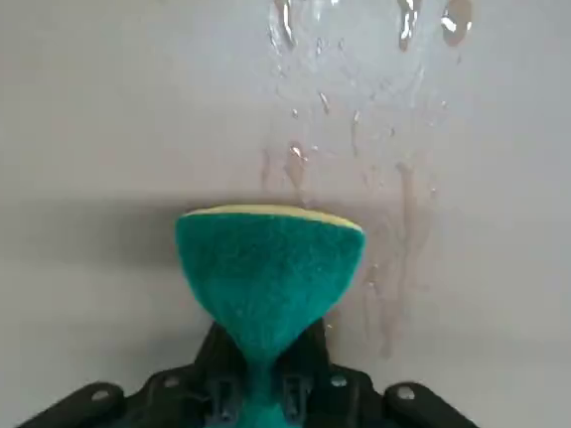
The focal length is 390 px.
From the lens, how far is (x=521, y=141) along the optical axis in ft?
0.52

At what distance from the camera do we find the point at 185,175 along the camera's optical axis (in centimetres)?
16.2

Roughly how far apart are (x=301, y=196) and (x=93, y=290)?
0.334ft

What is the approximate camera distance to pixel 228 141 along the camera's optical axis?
0.522ft

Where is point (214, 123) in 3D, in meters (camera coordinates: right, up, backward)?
(-0.029, 0.037, -0.158)

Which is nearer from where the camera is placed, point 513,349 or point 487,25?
point 487,25

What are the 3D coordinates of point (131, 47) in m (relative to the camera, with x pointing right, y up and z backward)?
(-0.061, 0.066, -0.153)

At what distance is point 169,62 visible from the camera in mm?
154

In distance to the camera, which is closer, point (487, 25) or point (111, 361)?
point (487, 25)

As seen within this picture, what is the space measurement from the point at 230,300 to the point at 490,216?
0.383 feet

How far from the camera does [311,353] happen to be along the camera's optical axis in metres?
0.12

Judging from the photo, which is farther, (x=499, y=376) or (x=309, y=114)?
(x=499, y=376)

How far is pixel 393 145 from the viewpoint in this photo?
15.9cm

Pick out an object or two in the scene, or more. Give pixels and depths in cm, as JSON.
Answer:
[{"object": "sponge", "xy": [268, 271], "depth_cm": 12.2}]

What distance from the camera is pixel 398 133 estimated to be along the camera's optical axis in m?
0.16

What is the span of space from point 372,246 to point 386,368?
0.198ft

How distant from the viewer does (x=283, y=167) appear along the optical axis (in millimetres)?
161

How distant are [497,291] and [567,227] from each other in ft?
0.13
